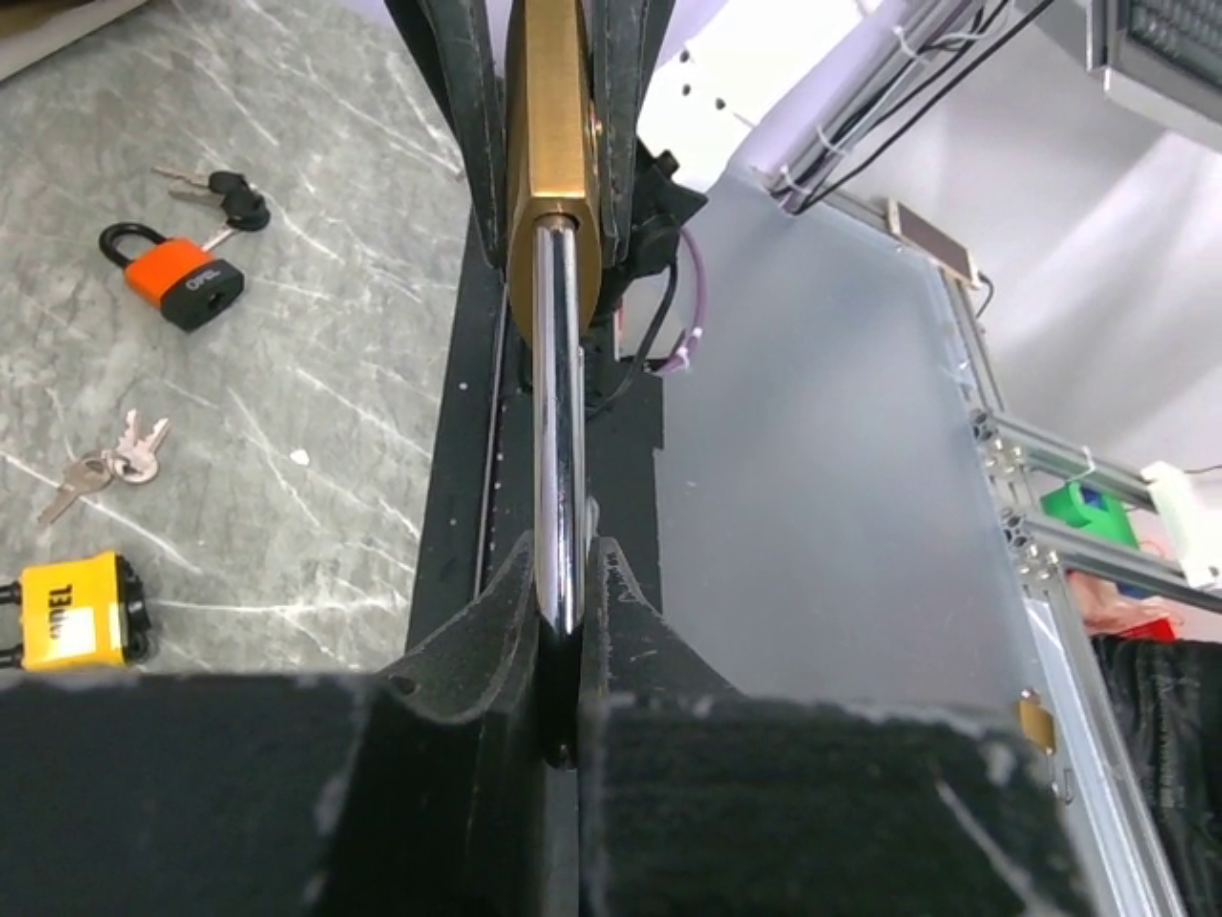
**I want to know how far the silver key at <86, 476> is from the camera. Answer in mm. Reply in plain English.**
Roughly 354 mm from the viewpoint.

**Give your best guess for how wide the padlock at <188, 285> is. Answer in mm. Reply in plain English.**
Best guess: 43 mm.

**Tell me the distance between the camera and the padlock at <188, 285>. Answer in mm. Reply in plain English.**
I'd estimate 400 mm.

